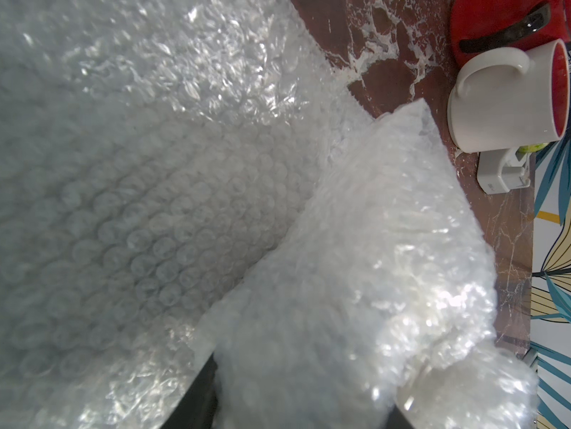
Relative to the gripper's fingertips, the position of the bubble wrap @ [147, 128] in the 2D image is higher.
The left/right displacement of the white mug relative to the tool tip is 21.4 centimeters to the right.
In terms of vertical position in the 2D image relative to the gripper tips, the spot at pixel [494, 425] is further down.
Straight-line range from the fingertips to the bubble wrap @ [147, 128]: 10.6 centimeters.
